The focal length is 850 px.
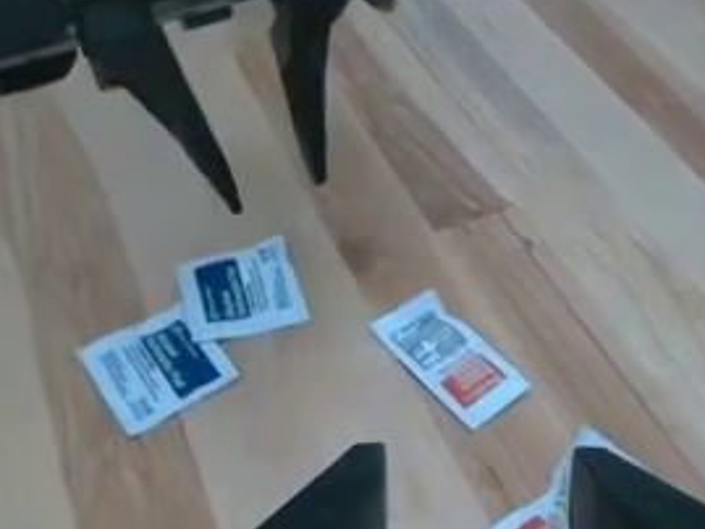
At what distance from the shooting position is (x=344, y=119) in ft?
1.47

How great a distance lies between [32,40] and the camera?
0.30 metres

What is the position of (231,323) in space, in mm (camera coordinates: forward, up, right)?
(357, -25, -50)

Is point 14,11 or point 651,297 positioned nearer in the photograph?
point 14,11

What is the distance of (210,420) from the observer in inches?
12.77

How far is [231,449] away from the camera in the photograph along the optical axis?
12.42 inches

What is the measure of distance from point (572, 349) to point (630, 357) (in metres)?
0.02

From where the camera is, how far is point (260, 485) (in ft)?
1.00

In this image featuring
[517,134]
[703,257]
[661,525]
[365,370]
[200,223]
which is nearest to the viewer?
[661,525]

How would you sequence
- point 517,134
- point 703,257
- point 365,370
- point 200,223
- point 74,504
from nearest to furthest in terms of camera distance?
point 74,504
point 365,370
point 703,257
point 200,223
point 517,134

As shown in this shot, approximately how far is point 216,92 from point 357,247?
5.56 inches

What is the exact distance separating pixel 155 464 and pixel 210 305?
0.253 feet

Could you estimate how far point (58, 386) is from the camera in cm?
34.0

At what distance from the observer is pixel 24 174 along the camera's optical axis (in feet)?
1.42

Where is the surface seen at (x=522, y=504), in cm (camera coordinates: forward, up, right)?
(29.2, -8.5, 6.0)

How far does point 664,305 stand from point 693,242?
4.2 centimetres

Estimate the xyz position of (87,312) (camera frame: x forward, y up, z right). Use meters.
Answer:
(0.366, -0.021, -0.111)

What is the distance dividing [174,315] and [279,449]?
82mm

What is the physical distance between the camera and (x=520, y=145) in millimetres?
426

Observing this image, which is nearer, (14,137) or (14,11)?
(14,11)

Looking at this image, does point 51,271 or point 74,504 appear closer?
point 74,504

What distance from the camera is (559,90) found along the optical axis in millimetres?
455

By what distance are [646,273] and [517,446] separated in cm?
10.7
